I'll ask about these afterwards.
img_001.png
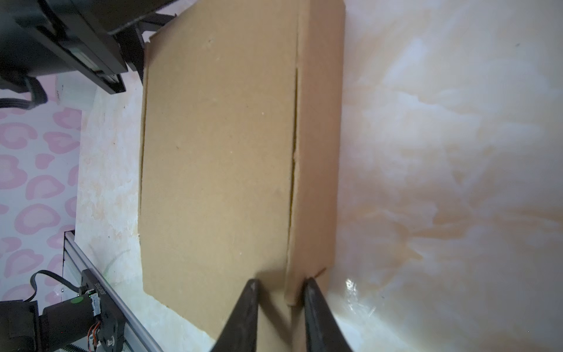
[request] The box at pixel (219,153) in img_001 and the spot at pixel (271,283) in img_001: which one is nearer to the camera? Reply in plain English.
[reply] Should be the spot at pixel (271,283) in img_001.
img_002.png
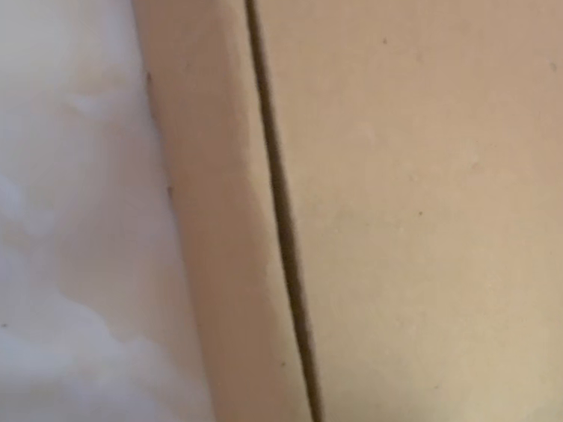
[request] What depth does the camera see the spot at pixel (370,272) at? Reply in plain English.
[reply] That's 10.4 cm.
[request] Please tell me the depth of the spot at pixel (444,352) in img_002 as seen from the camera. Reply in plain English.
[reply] Maybe 11.3 cm.
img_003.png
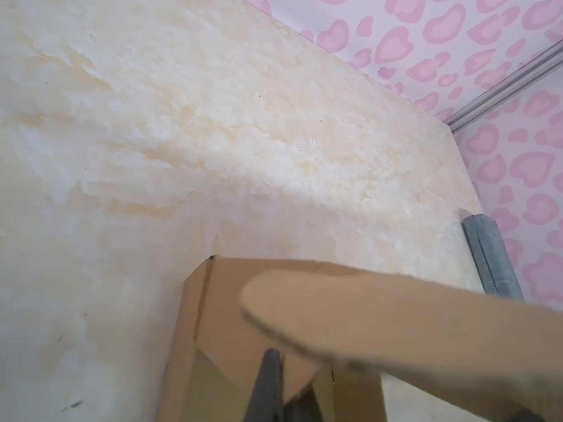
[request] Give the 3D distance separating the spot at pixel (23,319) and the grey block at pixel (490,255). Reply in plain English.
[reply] Just about 59.4 cm.
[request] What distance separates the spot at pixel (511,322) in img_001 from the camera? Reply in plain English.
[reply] Roughly 8.2 cm from the viewpoint.
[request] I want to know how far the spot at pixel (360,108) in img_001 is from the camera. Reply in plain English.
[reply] The camera is 11.7 cm from the spot at pixel (360,108) in img_001.
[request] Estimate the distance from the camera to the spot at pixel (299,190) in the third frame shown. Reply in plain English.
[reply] 34.1 cm from the camera.
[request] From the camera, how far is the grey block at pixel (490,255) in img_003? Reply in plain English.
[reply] Roughly 49.2 cm from the viewpoint.
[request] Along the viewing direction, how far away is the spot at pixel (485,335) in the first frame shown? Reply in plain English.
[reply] Approximately 8.6 cm.
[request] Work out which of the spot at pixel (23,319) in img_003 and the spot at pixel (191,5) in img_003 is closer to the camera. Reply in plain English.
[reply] Closer: the spot at pixel (23,319) in img_003
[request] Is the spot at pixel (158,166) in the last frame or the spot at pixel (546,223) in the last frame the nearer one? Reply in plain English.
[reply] The spot at pixel (158,166) in the last frame.
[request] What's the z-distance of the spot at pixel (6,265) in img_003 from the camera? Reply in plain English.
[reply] I'd estimate 17.8 cm.
